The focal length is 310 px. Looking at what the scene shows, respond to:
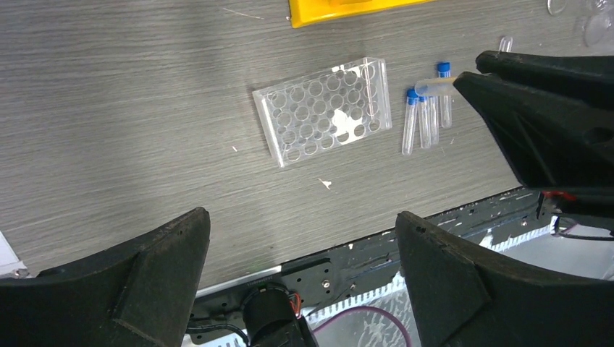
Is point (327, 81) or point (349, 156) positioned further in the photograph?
point (349, 156)

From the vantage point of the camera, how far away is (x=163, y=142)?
0.302m

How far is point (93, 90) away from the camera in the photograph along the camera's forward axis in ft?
0.869

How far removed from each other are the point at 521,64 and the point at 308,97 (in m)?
0.200

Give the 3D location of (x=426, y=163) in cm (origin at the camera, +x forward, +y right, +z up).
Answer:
(43.1, 16.6, 1.7)

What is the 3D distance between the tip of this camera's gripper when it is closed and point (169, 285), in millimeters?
65

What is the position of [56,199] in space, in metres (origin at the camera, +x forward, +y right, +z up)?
(0.288, -0.233, -0.022)

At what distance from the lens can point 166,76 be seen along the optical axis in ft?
0.919

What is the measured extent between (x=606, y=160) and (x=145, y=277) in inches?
7.61

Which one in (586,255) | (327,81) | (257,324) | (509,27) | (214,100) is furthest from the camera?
(586,255)

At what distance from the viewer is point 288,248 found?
406mm

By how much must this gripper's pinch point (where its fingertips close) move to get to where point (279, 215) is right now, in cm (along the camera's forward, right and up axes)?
(23.2, -3.0, -3.1)

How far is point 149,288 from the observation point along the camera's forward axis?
92mm

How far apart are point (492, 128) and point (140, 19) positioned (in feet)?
0.916

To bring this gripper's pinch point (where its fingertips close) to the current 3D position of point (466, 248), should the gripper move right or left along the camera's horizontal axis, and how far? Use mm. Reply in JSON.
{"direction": "right", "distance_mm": 51}

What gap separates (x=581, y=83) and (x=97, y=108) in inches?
13.33

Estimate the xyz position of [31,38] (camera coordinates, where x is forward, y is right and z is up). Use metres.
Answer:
(0.238, -0.211, 0.105)

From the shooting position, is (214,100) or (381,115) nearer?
(214,100)

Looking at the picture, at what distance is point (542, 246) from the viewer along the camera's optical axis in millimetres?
631

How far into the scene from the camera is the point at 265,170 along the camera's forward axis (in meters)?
0.351

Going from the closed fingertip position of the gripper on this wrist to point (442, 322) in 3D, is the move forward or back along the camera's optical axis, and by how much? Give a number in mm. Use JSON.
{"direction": "back", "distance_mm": 52}

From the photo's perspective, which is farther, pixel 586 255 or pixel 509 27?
pixel 586 255

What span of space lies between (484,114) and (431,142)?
0.234 m

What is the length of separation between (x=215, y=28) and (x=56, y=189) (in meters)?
0.207

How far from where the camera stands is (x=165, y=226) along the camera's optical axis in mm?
115

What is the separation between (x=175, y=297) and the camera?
11.0 centimetres

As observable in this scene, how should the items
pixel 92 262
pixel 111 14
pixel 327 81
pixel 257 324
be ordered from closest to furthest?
pixel 92 262, pixel 111 14, pixel 327 81, pixel 257 324
